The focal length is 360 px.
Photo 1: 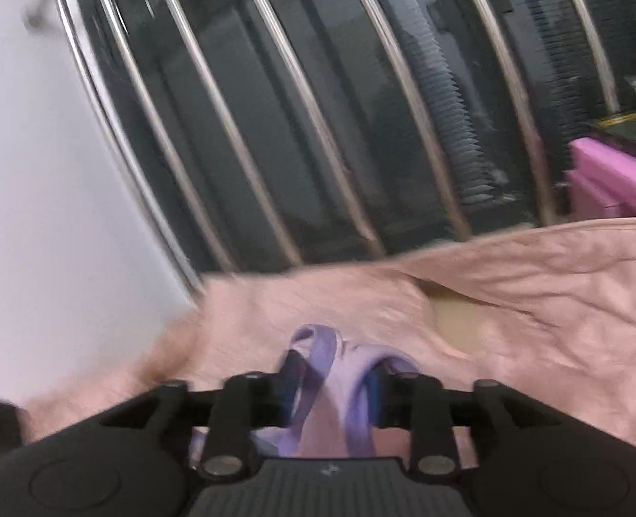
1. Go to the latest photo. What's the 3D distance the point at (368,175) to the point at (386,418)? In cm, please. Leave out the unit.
47.0
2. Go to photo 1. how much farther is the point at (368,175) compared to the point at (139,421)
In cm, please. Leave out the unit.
45.4
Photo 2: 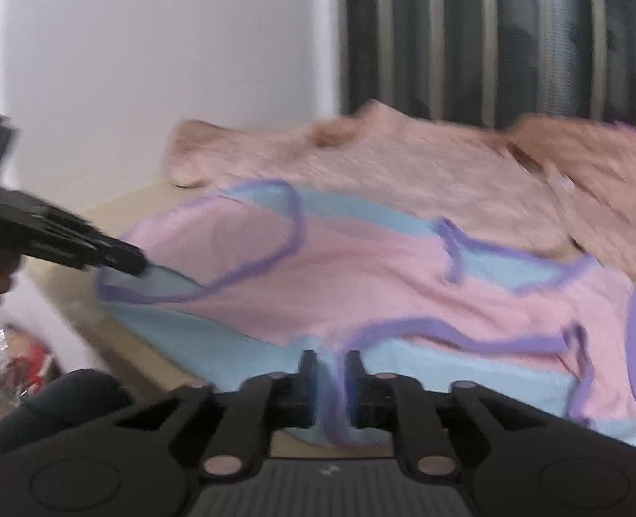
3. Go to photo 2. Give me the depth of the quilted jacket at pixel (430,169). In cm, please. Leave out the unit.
56.9
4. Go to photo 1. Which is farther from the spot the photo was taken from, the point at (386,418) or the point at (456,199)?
point at (456,199)
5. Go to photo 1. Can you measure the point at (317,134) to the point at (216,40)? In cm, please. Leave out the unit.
25.6
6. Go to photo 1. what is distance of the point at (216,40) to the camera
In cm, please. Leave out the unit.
50.8
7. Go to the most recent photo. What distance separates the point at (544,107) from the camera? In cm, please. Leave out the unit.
65.1
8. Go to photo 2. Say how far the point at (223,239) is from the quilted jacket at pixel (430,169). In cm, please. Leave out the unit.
37.2
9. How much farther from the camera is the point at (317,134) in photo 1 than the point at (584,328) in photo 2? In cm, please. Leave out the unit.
28.2
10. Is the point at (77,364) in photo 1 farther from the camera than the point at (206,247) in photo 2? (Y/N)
Y
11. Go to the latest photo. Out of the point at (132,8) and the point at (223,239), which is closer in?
point at (223,239)
